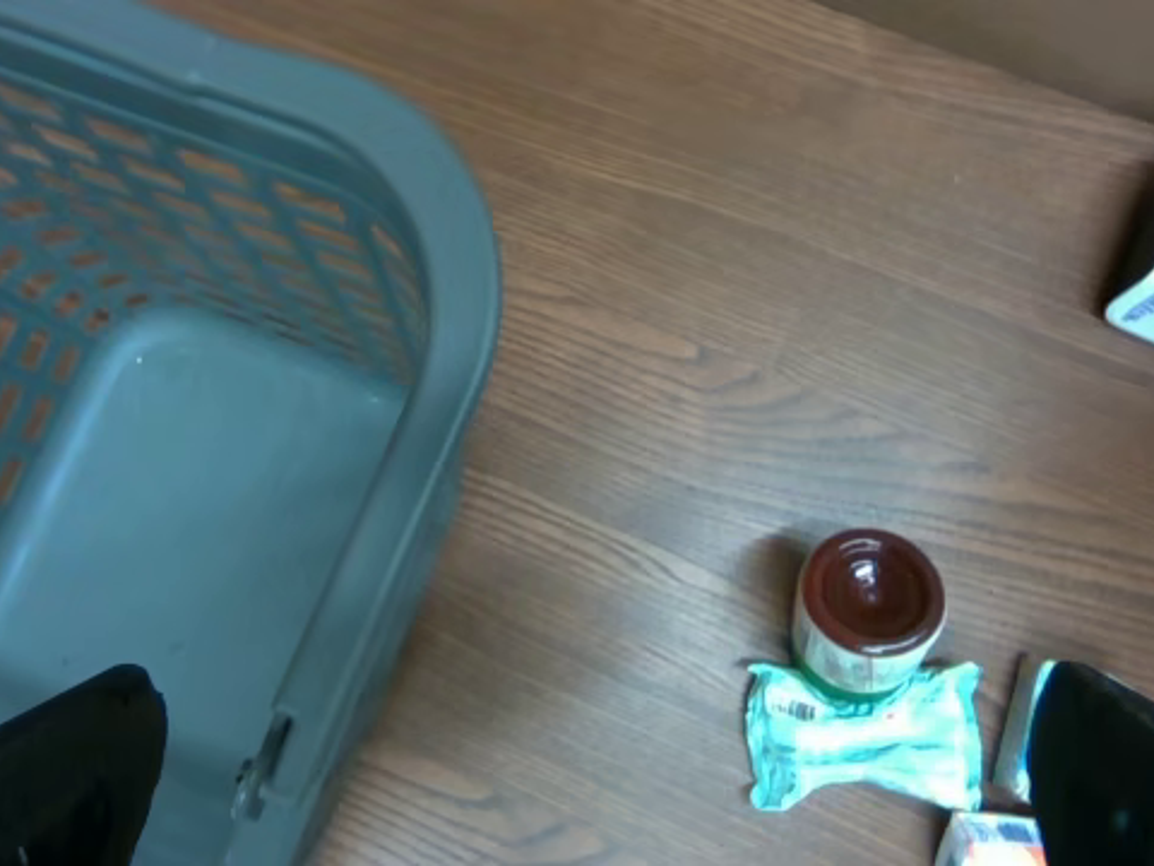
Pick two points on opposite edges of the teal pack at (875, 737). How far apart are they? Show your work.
Actual size ≈ 11.9 cm
Edge pixels: (748, 737), (979, 737)
Size in pixels = 979 − 748 = 231 px
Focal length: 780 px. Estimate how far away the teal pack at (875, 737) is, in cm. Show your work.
Distance = focal length × actual size ÷ size in pixels = 780 × 11.9 ÷ 231 = 40.2 cm
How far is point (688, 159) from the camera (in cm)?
50.3
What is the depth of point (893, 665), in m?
0.358
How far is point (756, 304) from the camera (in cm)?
48.4
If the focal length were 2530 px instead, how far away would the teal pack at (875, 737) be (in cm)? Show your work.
Distance = focal length × actual size ÷ size in pixels = 2530 × 11.9 ÷ 231 = 130.3 cm
